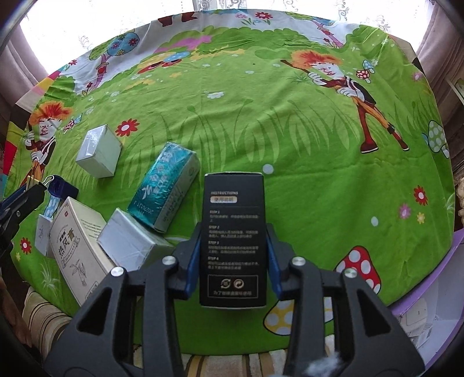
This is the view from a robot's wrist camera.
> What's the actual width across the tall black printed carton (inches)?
About 1.5 inches.
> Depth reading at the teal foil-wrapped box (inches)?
About 5.0 inches.
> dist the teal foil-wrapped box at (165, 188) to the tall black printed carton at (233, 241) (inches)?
About 2.6 inches.
